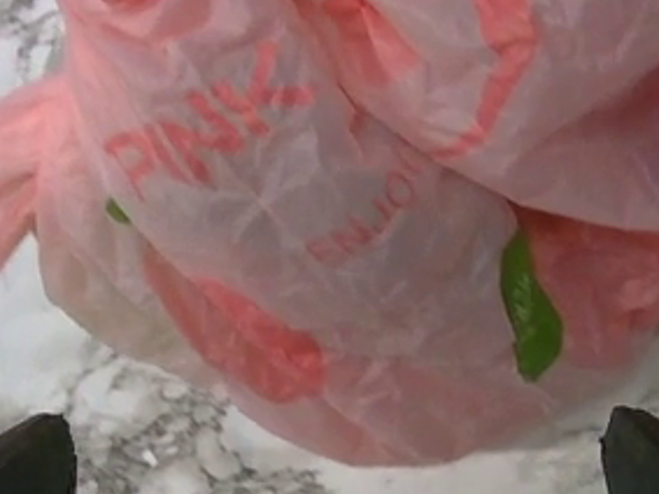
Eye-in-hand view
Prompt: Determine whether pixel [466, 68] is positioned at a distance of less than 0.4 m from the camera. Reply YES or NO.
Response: YES

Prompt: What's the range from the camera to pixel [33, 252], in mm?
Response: 429 mm

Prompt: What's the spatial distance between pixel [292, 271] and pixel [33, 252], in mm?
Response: 269 mm

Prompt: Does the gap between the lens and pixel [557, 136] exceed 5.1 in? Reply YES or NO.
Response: YES

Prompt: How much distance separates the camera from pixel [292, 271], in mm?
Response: 192 mm

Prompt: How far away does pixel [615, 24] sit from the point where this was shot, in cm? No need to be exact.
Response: 15 cm

